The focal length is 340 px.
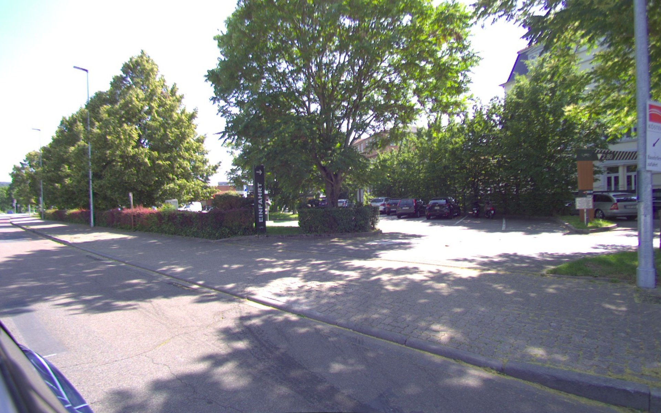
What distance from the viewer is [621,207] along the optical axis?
53.7 ft

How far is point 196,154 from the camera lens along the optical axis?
25.5 metres

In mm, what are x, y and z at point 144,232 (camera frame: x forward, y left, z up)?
(17332, 9142, -1312)

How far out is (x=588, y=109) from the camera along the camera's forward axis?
10.1 m

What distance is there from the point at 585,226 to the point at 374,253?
9753mm

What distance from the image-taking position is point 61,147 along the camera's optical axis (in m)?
32.2

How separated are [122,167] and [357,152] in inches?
612

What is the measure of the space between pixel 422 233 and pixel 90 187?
2225 cm

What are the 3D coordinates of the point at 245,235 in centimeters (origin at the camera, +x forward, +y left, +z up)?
(1318, 305, -112)

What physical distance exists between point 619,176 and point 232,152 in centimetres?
3217

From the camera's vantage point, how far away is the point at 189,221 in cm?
1426

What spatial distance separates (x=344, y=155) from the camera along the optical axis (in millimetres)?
13451

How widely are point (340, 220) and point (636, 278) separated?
948cm

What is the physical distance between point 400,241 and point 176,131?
17.3 metres

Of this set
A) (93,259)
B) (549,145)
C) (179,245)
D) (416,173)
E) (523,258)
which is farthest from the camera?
(416,173)

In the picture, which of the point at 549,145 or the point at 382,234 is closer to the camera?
the point at 382,234

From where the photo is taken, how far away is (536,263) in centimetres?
708

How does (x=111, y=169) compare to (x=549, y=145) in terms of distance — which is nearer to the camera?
(x=549, y=145)

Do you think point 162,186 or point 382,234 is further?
point 162,186

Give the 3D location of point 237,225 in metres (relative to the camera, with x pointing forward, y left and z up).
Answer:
(13.07, 3.36, -0.77)

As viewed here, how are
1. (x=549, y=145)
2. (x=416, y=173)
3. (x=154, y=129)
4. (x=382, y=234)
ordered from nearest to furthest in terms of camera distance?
(x=382, y=234) < (x=549, y=145) < (x=154, y=129) < (x=416, y=173)

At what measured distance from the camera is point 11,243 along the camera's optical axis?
52.1ft

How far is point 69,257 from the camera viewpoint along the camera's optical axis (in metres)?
11.1
